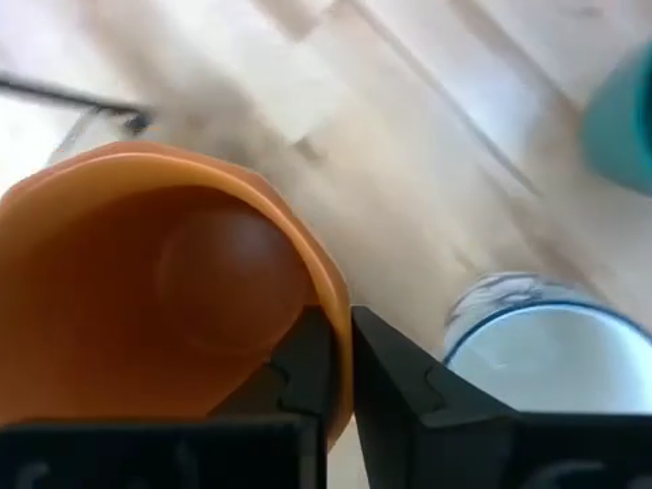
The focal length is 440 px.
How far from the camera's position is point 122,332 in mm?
139

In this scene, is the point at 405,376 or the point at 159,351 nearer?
the point at 405,376

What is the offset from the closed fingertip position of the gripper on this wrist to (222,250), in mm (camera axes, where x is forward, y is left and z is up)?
(46, 40, 18)

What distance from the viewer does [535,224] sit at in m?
0.26

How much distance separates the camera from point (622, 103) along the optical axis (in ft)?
0.55

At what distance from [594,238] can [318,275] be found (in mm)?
221

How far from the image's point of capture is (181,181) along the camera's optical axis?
110 millimetres

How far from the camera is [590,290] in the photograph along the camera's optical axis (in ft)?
0.85

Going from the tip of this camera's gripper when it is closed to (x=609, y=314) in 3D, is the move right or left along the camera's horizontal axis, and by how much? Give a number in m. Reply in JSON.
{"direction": "right", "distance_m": 0.099}

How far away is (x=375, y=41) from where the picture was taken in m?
0.27

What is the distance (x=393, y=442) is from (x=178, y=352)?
107 millimetres

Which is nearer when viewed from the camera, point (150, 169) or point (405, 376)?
point (405, 376)

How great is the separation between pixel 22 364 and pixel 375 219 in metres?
0.21

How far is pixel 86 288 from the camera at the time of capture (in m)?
0.12

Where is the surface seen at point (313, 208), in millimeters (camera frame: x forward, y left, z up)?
(288, 9, 23)

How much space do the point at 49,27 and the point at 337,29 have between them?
0.22m

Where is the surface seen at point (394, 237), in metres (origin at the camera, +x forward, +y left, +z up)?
(0.280, -0.042, 0.005)

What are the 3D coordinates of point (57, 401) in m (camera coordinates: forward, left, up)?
(0.109, 0.070, -0.041)

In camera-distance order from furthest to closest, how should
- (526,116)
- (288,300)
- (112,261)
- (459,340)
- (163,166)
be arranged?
(526,116) > (459,340) > (288,300) > (112,261) > (163,166)

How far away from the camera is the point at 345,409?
0.09m

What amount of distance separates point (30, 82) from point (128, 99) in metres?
0.09

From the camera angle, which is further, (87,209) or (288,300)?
(288,300)

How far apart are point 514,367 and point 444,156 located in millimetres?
134

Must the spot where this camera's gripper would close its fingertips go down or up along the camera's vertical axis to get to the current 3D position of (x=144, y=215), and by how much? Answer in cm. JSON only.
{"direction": "up", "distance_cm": 2.9}

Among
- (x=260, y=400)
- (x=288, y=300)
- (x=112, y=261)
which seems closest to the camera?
(x=260, y=400)

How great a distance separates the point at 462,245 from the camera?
272 mm

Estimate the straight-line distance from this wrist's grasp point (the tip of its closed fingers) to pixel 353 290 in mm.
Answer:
181
